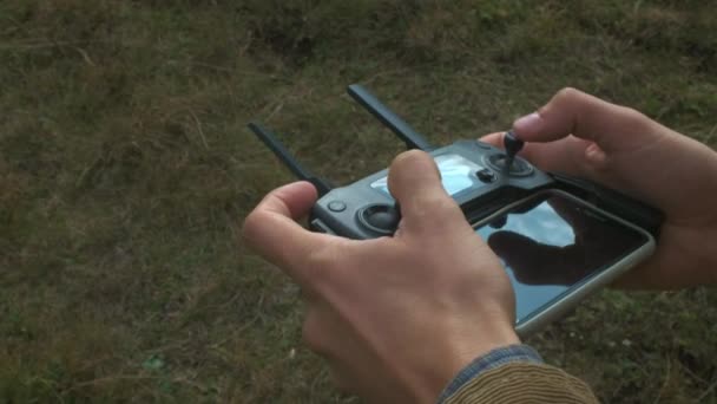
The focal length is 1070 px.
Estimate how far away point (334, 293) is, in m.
0.47
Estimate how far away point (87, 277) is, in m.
0.82
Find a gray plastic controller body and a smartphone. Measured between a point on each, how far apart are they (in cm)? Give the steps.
Gray plastic controller body: at (456, 178), depth ≈ 56.0 cm
Smartphone: at (559, 252), depth ≈ 54.0 cm
Gap in the image plane ≈ 6.2 cm
Depth gap = 56.0 − 54.0 = 2.0 cm
Straight-line distance = √(gap in the image plane² + depth gap²) = √(6.2² + 2.0²) = 6.5 cm
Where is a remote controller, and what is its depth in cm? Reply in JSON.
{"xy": [461, 180], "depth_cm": 56.0}
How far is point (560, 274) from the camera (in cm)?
52.0
